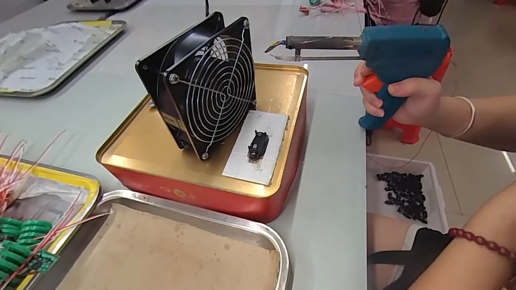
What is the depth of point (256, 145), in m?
0.266
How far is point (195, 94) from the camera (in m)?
0.236
